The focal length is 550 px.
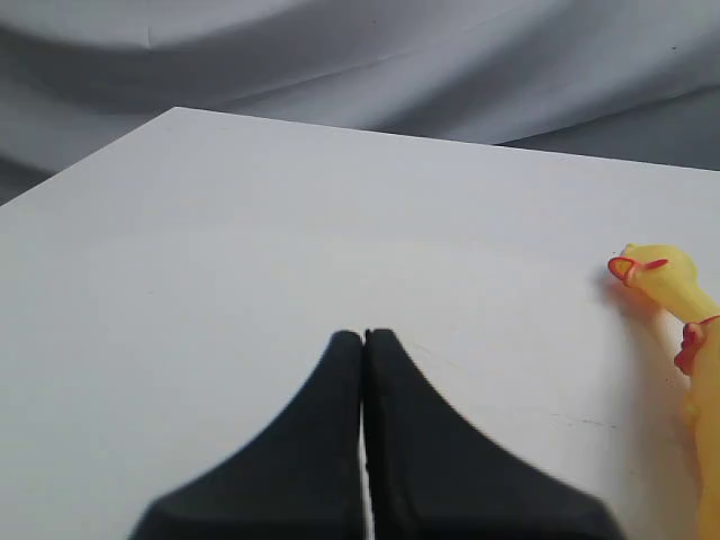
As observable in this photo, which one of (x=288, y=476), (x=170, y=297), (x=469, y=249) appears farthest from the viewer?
(x=469, y=249)

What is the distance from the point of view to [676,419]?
33.6cm

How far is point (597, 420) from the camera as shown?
1.097 ft

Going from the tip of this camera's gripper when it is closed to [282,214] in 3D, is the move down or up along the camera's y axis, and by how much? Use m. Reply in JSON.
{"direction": "up", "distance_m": 0.062}

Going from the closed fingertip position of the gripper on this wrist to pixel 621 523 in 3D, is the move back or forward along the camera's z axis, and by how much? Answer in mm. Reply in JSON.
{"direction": "forward", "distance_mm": 160}

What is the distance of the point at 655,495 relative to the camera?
0.959 ft

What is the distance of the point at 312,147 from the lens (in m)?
0.679

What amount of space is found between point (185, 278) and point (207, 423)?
0.499 feet

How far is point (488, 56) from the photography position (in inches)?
34.48

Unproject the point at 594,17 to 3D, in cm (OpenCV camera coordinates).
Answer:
(34.2, -32.8, 80.7)

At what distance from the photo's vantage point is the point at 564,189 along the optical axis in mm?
591

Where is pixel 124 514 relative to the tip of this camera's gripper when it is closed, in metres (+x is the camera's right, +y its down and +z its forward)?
(-0.119, 0.104, 0.162)

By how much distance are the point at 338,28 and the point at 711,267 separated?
2.177ft

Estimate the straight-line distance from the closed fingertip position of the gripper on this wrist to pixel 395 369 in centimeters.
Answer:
2.6

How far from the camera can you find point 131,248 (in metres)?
0.486

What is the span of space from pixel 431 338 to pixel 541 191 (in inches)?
10.54

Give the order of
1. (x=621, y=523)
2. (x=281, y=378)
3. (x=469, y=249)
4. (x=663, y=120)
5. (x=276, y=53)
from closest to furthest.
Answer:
(x=621, y=523) → (x=281, y=378) → (x=469, y=249) → (x=663, y=120) → (x=276, y=53)

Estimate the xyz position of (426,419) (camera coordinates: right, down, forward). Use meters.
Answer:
(0.010, 0.025, 0.080)

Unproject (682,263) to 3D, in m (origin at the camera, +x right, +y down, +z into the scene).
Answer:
(0.235, 0.014, 0.405)

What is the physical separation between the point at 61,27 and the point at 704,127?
1.112 meters

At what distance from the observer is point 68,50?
3.449ft

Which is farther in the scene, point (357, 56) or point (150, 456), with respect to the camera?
point (357, 56)

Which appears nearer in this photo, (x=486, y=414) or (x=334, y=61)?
(x=486, y=414)

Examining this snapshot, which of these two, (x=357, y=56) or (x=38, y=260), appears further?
(x=357, y=56)

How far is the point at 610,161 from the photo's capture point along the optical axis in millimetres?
650

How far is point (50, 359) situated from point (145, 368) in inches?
2.59

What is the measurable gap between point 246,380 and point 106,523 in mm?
108
